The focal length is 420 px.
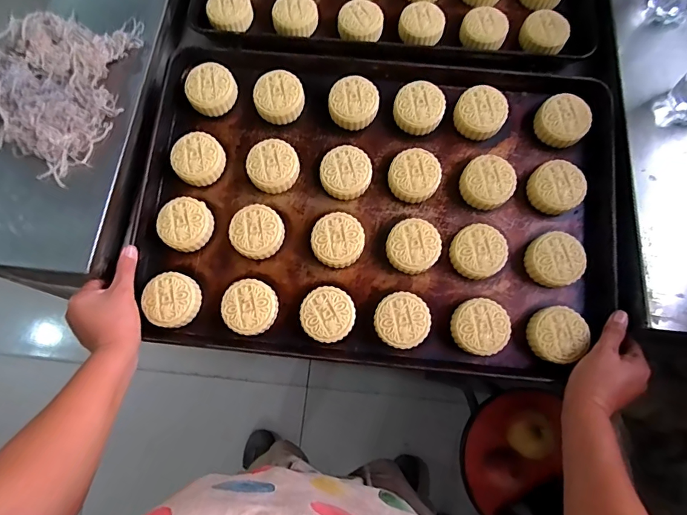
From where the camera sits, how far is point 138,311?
1.644 feet

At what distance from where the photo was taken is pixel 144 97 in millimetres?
584

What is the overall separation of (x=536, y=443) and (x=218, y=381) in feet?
3.03

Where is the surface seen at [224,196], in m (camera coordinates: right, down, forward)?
(-0.160, -0.082, 0.567)

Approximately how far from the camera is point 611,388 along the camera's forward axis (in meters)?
0.45

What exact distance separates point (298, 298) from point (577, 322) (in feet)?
1.10

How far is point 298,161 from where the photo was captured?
0.55 meters

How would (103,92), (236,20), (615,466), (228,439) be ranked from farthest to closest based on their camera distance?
1. (228,439)
2. (236,20)
3. (103,92)
4. (615,466)

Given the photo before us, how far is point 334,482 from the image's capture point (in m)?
0.39

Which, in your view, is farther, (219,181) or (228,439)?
(228,439)

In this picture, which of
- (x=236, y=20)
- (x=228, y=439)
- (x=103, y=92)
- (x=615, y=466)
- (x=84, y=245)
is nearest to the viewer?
(x=615, y=466)

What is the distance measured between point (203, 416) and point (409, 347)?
39.75 inches

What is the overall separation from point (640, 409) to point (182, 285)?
2.838 feet

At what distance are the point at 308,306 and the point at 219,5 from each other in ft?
1.53

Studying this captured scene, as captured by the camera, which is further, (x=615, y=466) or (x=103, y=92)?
(x=103, y=92)

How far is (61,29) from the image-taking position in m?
0.54

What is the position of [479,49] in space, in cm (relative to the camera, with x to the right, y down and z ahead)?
(20.1, -30.6, 62.3)

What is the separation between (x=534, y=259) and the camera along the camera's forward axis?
0.52 metres

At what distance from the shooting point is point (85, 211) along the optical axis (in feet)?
1.72

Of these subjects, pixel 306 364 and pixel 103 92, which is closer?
pixel 103 92

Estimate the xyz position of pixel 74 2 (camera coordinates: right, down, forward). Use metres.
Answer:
(-0.440, -0.418, 0.693)

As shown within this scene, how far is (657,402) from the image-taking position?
0.79m

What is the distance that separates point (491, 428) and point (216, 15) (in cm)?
87.5
